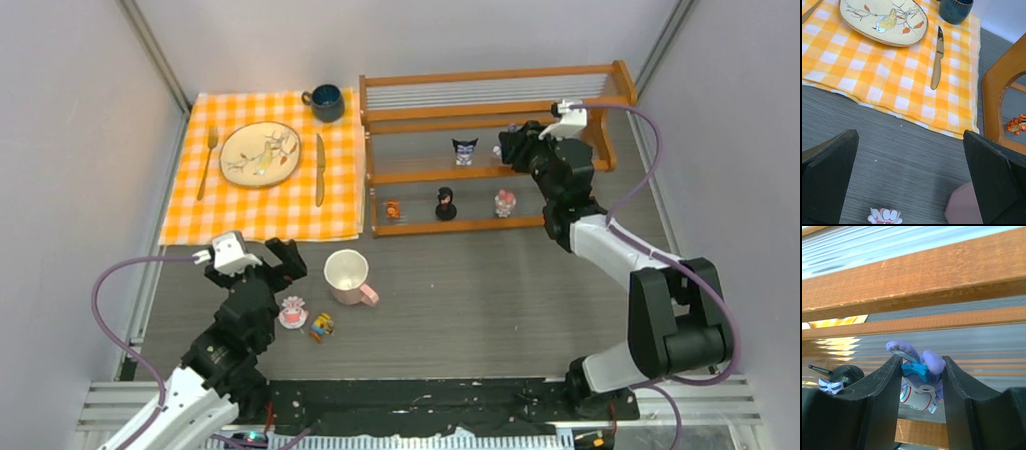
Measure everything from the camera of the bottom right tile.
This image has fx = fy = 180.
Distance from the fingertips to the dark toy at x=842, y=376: 78mm.
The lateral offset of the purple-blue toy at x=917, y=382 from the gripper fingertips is 3mm left.
